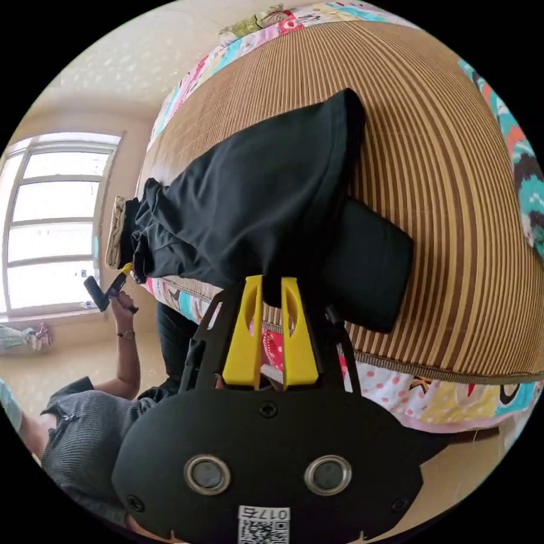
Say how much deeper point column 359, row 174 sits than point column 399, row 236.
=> 3.3 cm
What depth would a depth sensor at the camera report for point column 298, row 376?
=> 5.7 cm
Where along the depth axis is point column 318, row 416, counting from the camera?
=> 3.9 cm
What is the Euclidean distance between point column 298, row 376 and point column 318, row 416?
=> 2.0 cm
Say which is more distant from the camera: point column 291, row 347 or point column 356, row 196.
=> Point column 356, row 196
